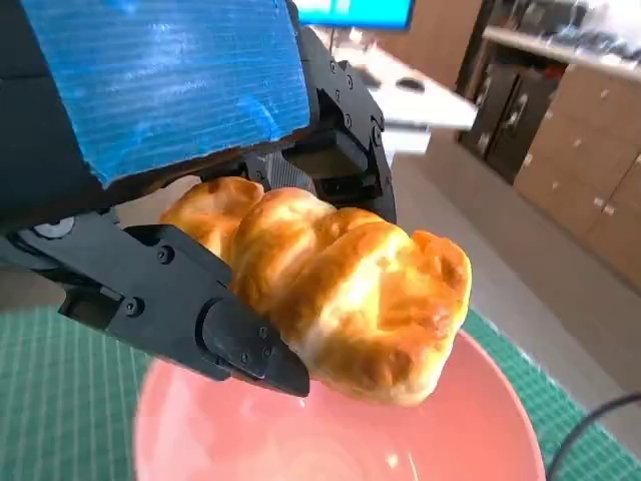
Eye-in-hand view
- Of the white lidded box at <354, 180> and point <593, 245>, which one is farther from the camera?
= White lidded box not visible.
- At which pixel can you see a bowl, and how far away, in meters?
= <421, 441>, 0.24 m
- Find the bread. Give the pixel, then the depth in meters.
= <351, 291>, 0.10 m
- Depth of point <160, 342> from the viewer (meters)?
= 0.08
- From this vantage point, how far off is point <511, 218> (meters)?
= 2.21
